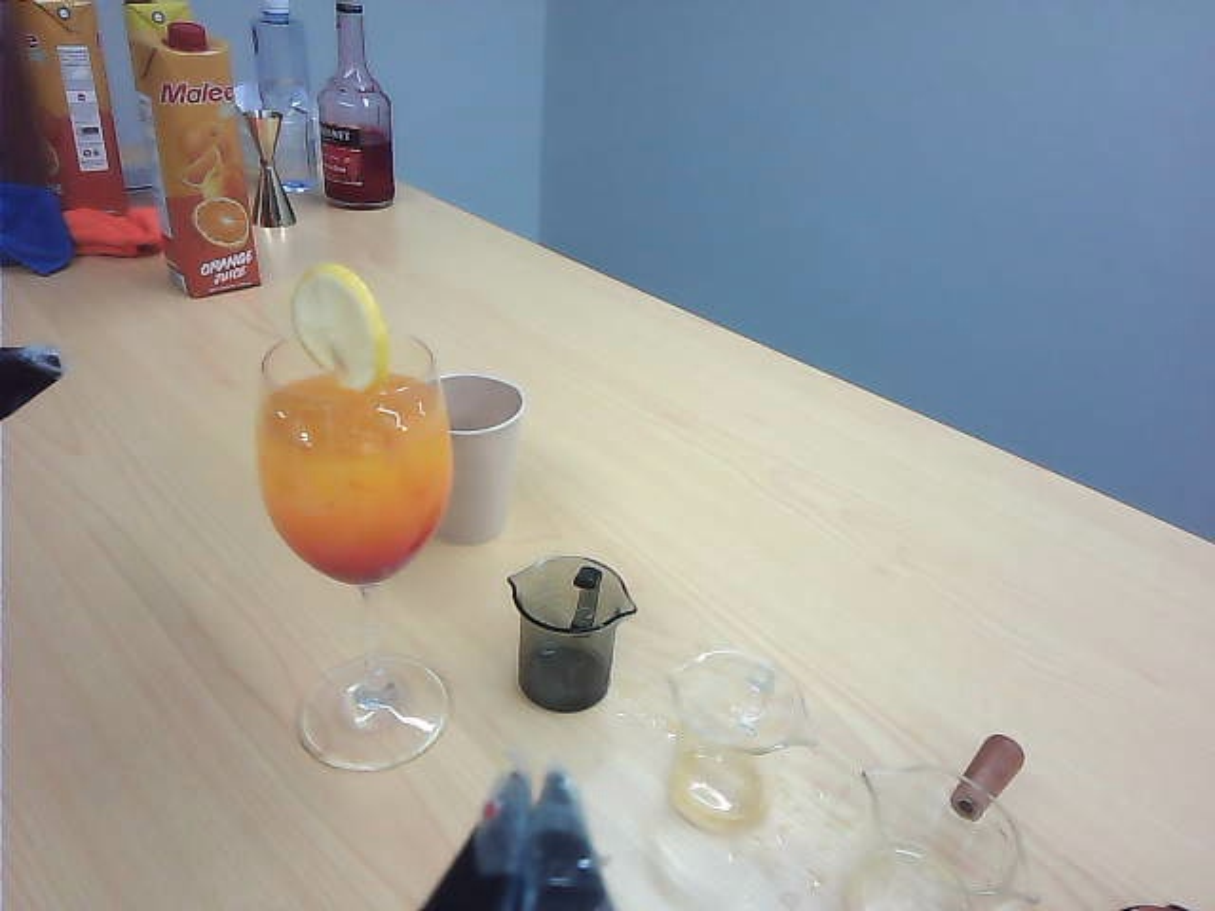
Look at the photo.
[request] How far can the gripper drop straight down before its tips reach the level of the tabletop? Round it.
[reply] The tips are 11 inches up.
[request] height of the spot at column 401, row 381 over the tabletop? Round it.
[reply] It's 8 inches up.
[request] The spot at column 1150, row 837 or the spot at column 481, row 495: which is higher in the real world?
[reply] It's the spot at column 481, row 495.
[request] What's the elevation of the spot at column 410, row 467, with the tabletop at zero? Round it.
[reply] It's 7 inches up.
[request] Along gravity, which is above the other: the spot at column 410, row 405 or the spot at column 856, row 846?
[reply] The spot at column 410, row 405 is higher.
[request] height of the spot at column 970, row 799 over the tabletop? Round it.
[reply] Its height is 2 inches.
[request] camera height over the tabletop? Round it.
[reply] The camera is at 14 inches.
